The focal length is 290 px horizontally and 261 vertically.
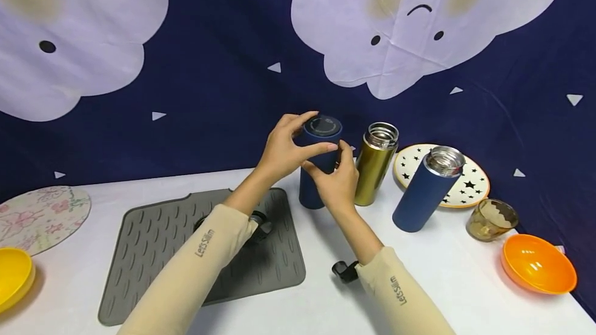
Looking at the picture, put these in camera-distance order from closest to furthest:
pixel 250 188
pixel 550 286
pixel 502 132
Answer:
pixel 250 188 < pixel 550 286 < pixel 502 132

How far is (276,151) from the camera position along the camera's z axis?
0.425 meters

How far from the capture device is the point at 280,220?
0.587 metres

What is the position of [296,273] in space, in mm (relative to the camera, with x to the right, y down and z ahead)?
(-2, 204, 507)

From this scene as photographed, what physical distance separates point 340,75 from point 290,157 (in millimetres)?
205

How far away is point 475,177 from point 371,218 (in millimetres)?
293

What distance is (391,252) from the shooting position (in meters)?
0.404

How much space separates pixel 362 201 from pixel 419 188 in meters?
0.153

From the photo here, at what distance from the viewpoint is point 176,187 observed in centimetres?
63.6

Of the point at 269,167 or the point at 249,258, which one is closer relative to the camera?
the point at 269,167

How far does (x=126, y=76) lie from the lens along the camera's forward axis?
445mm

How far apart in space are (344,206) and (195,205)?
319mm

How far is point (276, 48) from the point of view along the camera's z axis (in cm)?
45.0

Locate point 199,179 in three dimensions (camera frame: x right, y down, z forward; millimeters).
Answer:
(-218, 30, 649)

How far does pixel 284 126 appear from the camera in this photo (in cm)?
44.4

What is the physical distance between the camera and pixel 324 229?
0.581m

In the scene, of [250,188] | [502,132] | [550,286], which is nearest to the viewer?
[250,188]

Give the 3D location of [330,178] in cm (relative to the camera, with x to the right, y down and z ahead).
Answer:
(5.4, 2.0, 46.1)

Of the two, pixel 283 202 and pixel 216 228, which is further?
pixel 283 202

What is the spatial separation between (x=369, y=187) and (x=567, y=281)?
0.369 meters

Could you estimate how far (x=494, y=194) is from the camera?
639 mm

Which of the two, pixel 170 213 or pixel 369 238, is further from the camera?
pixel 170 213

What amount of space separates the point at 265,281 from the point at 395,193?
342mm
